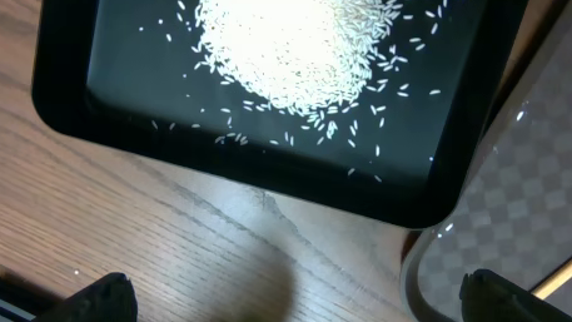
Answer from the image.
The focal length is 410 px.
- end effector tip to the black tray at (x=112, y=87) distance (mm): 243
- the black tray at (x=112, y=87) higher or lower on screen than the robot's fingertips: higher
